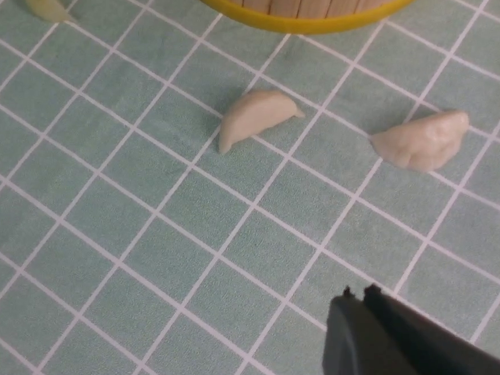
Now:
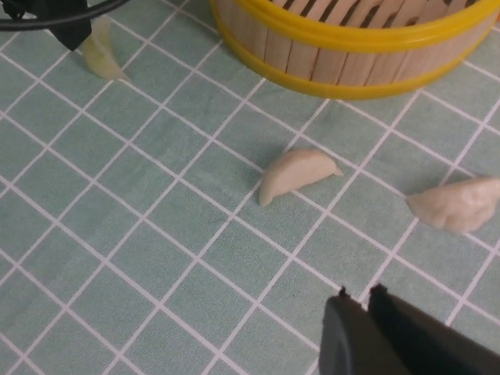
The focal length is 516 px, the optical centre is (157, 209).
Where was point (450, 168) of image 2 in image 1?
[415, 103]
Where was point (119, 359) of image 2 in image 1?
[78, 320]
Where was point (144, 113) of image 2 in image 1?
[94, 58]
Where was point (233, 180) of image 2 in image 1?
[191, 128]
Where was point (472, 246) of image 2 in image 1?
[437, 184]
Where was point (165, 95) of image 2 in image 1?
[115, 37]
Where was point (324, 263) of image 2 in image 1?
[285, 210]
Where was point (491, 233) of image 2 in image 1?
[456, 170]
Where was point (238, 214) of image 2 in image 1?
[197, 163]
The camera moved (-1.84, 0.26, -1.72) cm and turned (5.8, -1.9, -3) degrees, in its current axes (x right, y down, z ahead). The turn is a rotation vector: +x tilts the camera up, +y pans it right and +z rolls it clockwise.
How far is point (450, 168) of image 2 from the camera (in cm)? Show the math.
In image 1: (415, 103)
Lens distortion: small
Corrected for the turn = (415, 103) rotated by (-5.8, 1.9, 3) degrees = (437, 169)
Shift in x = 437 − 450 = -13 px
Pixels from centre = 437 − 157 = 280 px
Depth = (focal length × move right − pixels from centre × move ahead) ÷ shift = (516 × (-1.84) − 280 × (-1.72)) ÷ (-13) = (-949.44 − (-481.6)) ÷ (-13) = -467.84 ÷ (-13) = 36.0 cm
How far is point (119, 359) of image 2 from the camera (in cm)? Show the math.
In image 1: (78, 320)
Lens distortion: small
Corrected for the turn = (78, 320) rotated by (-5.8, 1.9, 3) degrees = (86, 371)
Shift in x = 86 − 119 = -33 px
Pixels from centre = 86 − 157 = -71 px
Depth = (focal length × move right − pixels from centre × move ahead) ÷ shift = (516 × (-1.84) − (-71) × (-1.72)) ÷ (-33) = (-949.44 − 122.12) ÷ (-33) = -1071.56 ÷ (-33) = 32.5 cm
